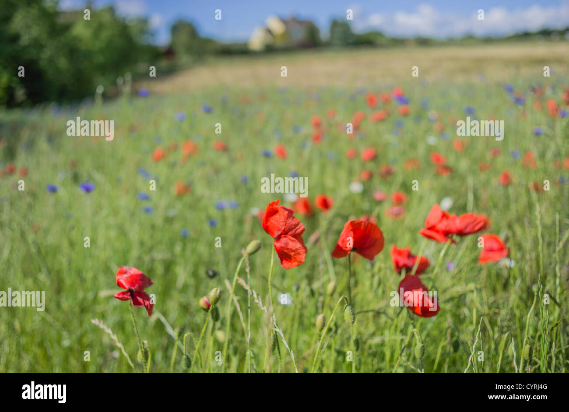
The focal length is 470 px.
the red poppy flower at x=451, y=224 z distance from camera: 57.7 centimetres.
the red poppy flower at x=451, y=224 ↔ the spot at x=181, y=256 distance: 41.3 centimetres.
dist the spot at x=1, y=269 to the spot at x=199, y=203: 32.2 centimetres.
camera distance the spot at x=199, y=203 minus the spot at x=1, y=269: 12.9 centimetres.
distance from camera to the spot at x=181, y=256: 75.0 centimetres.
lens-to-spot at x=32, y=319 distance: 68.2 centimetres.
